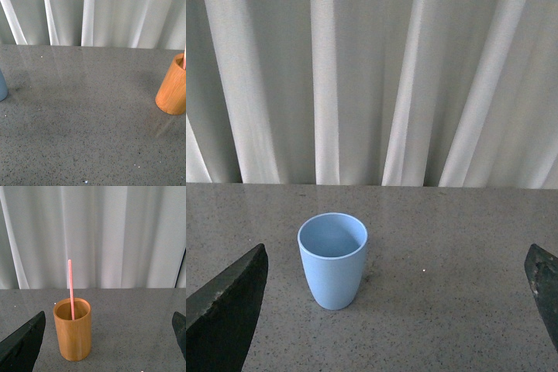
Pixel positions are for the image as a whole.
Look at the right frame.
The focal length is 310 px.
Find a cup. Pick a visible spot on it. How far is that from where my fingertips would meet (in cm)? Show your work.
Where the fingertips would meet: at (391, 256), depth ≈ 10.2 cm
Cup: at (333, 264), depth ≈ 31.7 cm
Ahead = object depth - fingertip depth = 31.7 - 10.2 = 21.5 cm
Right of the fingertips ≈ -4.1 cm
Down from the fingertips ≈ 5.3 cm
Distance = √(ahead² + right² + down²) = √(21.5² + (-4.1)² + 5.3²) = 22.5 cm
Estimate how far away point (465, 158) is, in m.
0.59
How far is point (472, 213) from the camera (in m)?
0.57
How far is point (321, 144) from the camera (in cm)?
57.7
